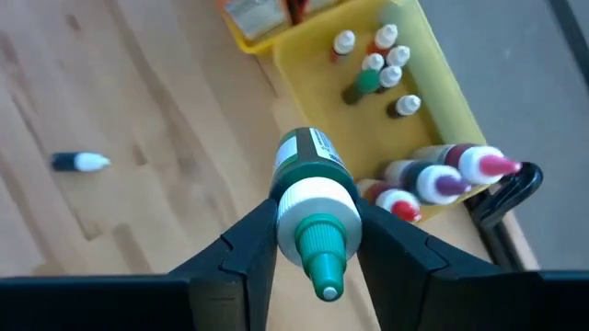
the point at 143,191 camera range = 12 in.
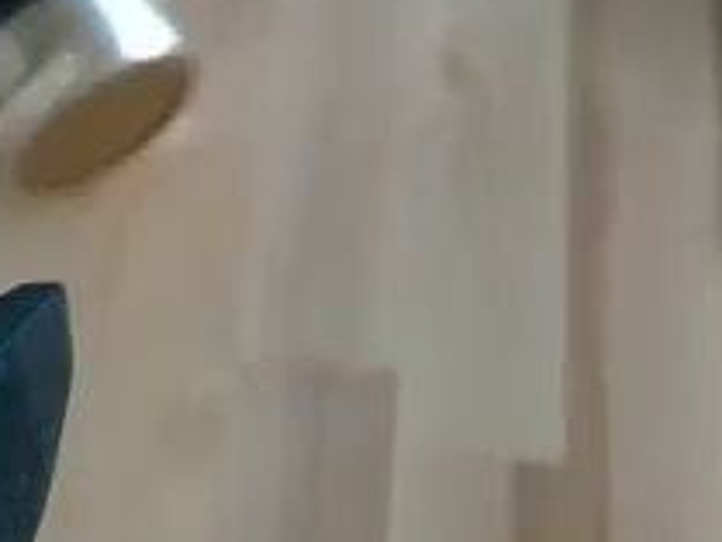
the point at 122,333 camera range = 12 in.
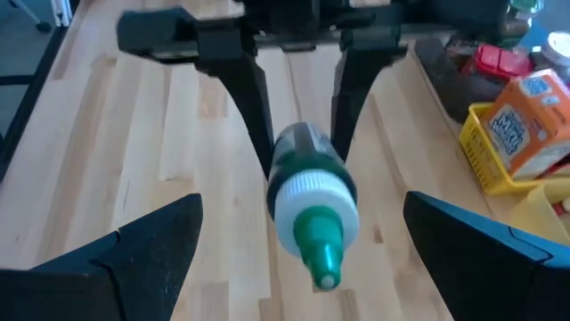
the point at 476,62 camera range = 14 in.
